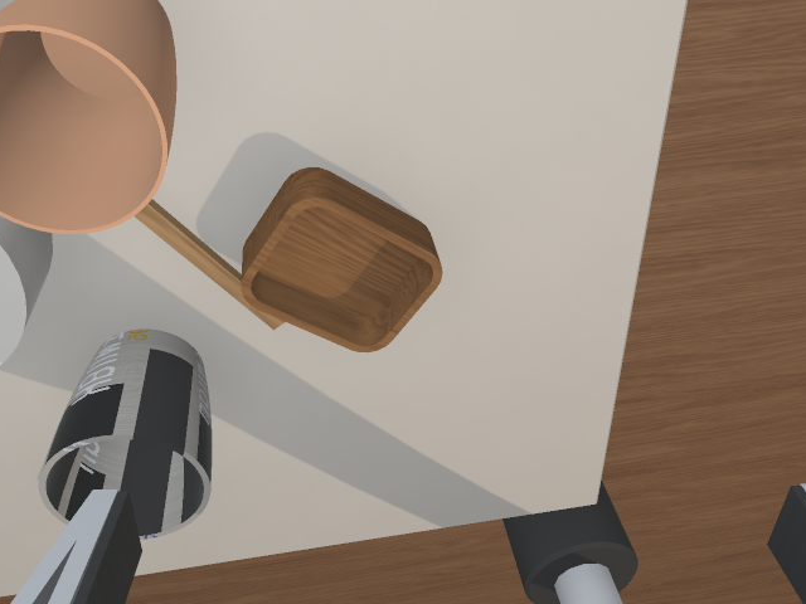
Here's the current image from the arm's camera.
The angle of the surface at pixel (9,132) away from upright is 4°.
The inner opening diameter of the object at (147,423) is 7 centimetres.
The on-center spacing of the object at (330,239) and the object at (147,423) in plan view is 13 centimetres.
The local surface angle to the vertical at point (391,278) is 89°.
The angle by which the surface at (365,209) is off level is 90°.
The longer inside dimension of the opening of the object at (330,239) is 8 centimetres.
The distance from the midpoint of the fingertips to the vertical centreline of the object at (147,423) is 22 centimetres.
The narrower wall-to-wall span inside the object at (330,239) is 6 centimetres.
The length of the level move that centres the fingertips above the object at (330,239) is 12 centimetres.
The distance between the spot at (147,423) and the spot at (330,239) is 12 centimetres.
